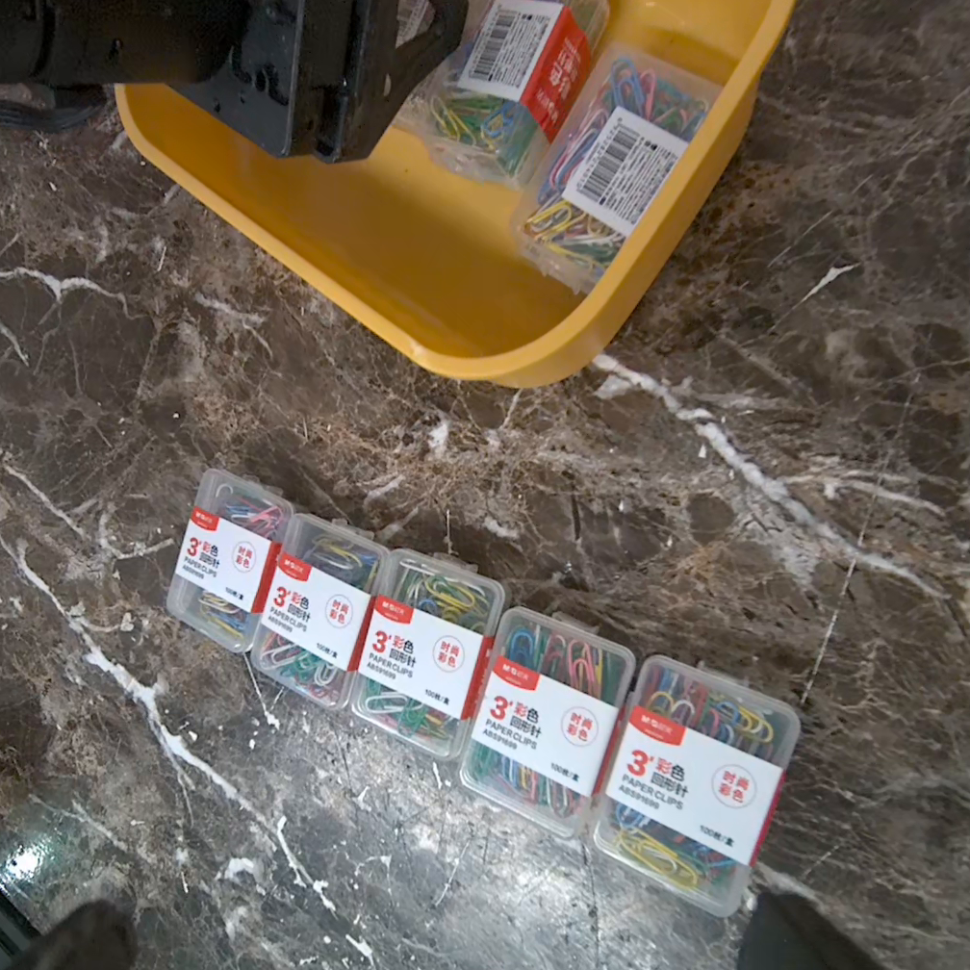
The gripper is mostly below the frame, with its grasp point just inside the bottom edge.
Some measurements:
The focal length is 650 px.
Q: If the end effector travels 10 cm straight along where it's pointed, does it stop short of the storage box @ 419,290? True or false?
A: true
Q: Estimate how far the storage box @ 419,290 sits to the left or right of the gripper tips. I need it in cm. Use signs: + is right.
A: -1.1
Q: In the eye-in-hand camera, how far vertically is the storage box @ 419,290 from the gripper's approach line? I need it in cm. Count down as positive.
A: -6.2
